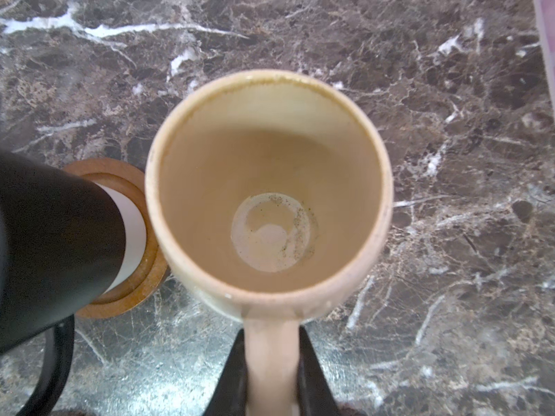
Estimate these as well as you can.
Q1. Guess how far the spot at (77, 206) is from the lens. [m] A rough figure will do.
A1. 0.11 m from the camera.

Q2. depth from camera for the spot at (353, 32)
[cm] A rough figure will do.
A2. The depth is 19 cm.

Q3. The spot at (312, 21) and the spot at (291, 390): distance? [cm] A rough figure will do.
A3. Roughly 23 cm in a straight line.

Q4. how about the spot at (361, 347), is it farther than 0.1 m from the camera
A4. yes

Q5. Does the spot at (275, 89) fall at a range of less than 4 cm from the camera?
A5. no

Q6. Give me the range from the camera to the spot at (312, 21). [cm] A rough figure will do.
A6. Looks like 19 cm.

